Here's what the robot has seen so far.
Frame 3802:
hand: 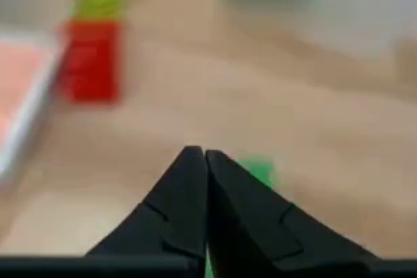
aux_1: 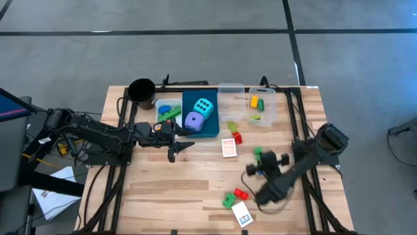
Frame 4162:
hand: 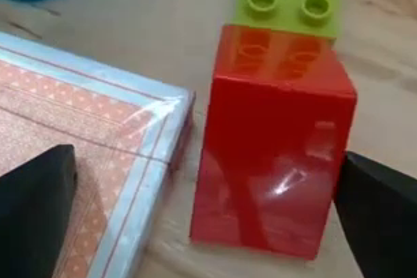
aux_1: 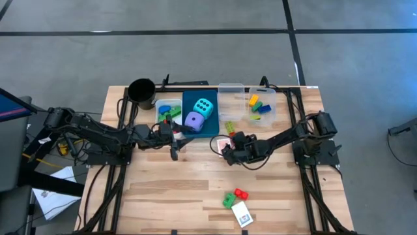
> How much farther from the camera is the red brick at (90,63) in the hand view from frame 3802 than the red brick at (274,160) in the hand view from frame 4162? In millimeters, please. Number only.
144
